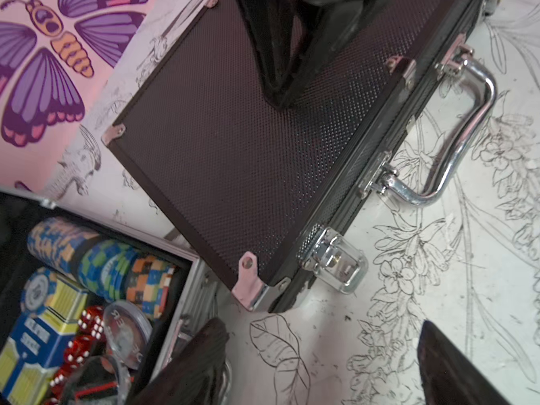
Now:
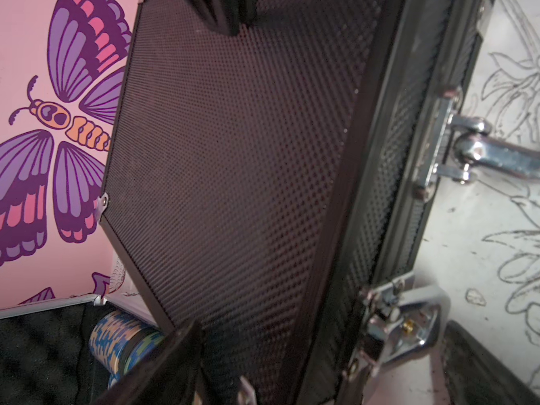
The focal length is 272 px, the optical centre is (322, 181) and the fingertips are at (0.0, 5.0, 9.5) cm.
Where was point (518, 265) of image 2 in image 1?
[384, 242]
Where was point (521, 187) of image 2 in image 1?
[396, 207]
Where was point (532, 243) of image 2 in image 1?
[393, 233]
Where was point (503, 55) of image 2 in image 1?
[409, 143]
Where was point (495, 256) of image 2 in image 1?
[376, 236]
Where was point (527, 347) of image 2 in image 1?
[376, 280]
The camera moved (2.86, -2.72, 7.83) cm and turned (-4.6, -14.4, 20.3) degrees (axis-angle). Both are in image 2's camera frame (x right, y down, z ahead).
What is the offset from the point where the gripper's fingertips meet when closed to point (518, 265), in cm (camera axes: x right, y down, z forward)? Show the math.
Same point in image 1: (384, 242)
Lens distortion: small
Corrected for the turn = (384, 242) rotated by (4.6, 14.4, -20.3) degrees = (475, 185)
Parallax in y = 185 - 265 = -80 px
Pixels from centre = 185 - 181 = 4 px
Depth = (focal length * move down - pixels from centre * move ahead) / parallax = (272 * (-2.72) - 4 * 7.83) / (-80) = (-739.84 - 31.32) / (-80) = -771.16 / (-80) = 9.6 cm
Right of the camera ≈ 7.0 cm
Down from the camera ≈ 2.8 cm
Offset = (right, down, depth) - fingertips = (7.0, 2.8, 9.6) - (0.0, 5.0, 9.5) = (7.0, -2.2, 0.1) cm
Would the fingertips close on that exact spot? no
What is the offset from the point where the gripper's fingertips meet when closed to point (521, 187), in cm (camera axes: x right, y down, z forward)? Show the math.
Same point in image 1: (396, 207)
Lens distortion: small
Corrected for the turn = (396, 207) rotated by (4.6, 14.4, -20.3) degrees = (476, 144)
Parallax in x = 476 - 521 = -45 px
Pixels from centre = 476 - 322 = 154 px
Depth = (focal length * move right - pixels from centre * move ahead) / parallax = (272 * 2.86 - 154 * 7.83) / (-45) = (777.92 - 1205.82) / (-45) = -427.9 / (-45) = 9.5 cm
Right of the camera = (x - centre x) * depth / focal length = (521 - 322) * 9.5 / 272 = 7.0 cm
Down from the camera = (y - centre y) * depth / focal length = (187 - 181) * 9.5 / 272 = 0.2 cm
Offset = (right, down, depth) - fingertips = (7.0, 0.2, 9.5) - (0.0, 5.0, 9.5) = (7.0, -4.8, 0.0) cm
Would the fingertips close on that exact spot? no
